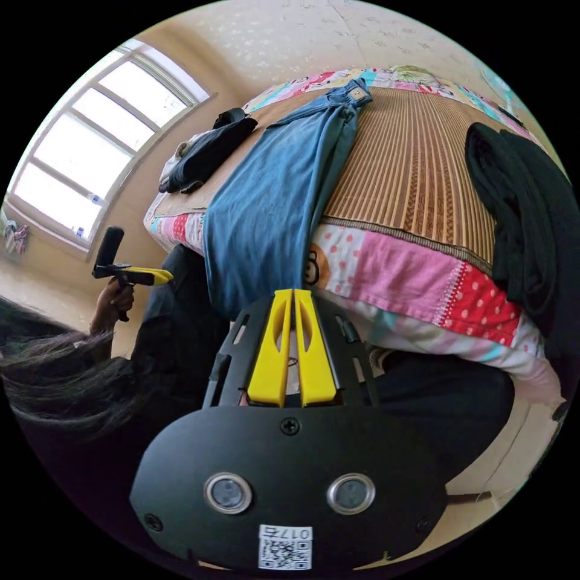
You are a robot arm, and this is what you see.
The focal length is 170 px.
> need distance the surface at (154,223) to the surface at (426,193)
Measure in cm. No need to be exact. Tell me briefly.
Roughly 100 centimeters.
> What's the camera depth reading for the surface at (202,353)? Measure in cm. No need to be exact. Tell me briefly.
Somewhere near 38 centimeters.
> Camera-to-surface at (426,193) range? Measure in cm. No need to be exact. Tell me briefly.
Approximately 17 centimeters.
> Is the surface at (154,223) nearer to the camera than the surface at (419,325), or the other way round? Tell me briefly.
The surface at (419,325) is closer.
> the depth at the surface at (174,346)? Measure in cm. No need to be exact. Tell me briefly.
About 35 centimeters.
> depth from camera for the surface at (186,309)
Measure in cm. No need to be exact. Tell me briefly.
Close to 40 centimeters.
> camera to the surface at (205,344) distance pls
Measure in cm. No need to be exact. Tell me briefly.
The camera is 39 centimeters from the surface at (205,344).
